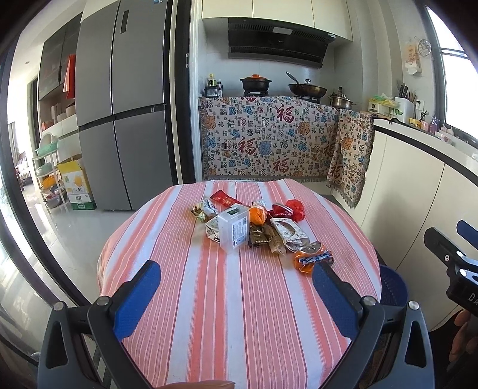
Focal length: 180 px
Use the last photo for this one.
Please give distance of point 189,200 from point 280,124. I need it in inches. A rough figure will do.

33

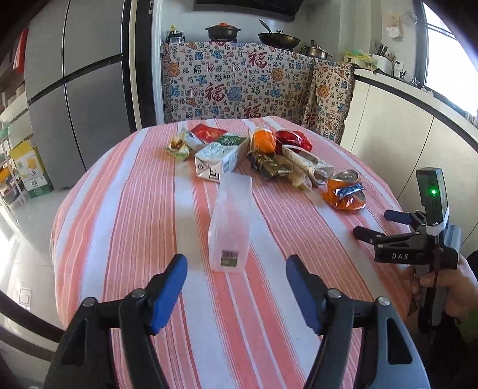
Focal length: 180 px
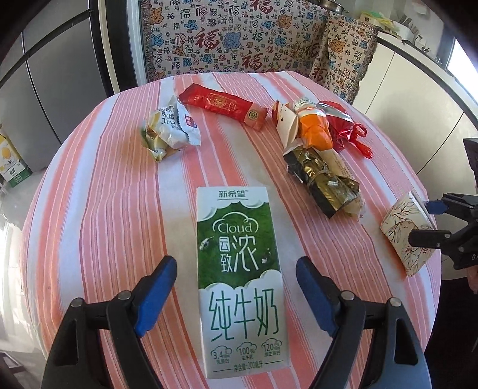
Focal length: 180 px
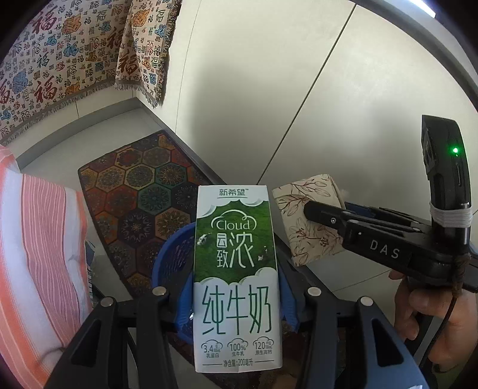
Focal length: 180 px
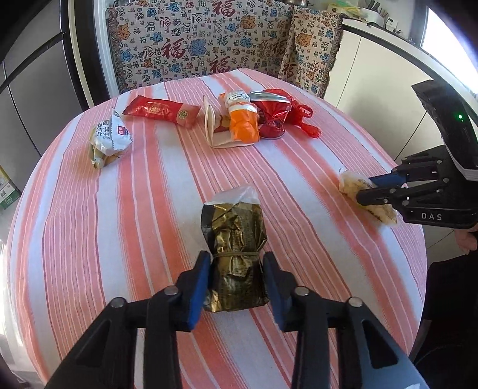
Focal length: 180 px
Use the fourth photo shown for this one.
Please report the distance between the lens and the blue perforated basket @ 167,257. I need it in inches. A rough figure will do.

12

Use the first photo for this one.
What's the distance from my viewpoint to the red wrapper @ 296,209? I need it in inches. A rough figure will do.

19

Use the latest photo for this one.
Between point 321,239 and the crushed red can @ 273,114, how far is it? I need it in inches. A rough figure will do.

6

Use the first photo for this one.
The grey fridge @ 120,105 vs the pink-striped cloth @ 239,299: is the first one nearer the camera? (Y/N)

N.

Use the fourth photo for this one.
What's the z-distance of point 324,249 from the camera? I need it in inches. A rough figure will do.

6

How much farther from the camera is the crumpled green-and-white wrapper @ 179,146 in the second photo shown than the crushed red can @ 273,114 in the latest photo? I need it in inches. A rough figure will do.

5

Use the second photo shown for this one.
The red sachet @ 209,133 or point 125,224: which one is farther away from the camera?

red sachet @ 209,133

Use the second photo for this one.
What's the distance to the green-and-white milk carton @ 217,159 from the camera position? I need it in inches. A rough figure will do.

10

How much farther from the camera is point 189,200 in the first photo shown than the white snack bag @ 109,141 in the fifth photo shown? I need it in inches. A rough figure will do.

16

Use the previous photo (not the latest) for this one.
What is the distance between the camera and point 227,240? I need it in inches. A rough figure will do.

4

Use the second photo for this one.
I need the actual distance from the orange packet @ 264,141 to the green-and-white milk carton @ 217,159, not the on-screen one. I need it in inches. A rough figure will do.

3

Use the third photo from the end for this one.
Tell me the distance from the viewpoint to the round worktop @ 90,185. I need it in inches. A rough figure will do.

6

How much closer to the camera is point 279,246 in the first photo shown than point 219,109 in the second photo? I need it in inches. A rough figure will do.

25

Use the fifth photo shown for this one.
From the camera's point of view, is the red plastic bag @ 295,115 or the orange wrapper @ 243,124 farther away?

red plastic bag

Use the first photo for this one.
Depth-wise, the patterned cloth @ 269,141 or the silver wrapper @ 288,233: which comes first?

silver wrapper

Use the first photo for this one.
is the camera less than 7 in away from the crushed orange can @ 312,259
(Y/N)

N.

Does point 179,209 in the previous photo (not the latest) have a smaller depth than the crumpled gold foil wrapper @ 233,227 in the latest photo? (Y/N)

N.

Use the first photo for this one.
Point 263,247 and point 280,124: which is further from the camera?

point 280,124

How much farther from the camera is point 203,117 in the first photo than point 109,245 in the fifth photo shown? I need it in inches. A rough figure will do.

36

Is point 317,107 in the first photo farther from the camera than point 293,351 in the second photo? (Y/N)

Y.

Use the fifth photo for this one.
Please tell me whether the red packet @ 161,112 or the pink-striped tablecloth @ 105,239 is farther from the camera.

red packet

